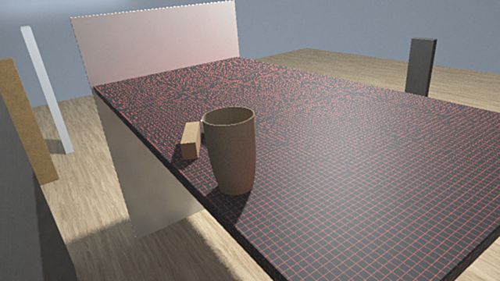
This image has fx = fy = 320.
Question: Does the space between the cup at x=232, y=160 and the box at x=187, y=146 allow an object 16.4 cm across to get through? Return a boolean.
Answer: false

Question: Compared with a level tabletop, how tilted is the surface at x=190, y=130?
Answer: 0°

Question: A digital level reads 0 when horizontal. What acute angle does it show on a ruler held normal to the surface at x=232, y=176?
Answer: 7°

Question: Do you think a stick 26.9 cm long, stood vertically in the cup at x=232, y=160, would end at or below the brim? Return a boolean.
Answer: false

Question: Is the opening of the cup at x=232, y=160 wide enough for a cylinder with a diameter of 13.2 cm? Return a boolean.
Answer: false

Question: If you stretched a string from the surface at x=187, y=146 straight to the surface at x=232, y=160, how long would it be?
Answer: 20.5 cm

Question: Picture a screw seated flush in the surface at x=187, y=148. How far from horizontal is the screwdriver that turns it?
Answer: 0°

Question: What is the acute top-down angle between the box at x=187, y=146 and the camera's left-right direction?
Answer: 85°

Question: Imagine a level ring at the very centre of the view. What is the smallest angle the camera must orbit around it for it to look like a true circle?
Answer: 65°

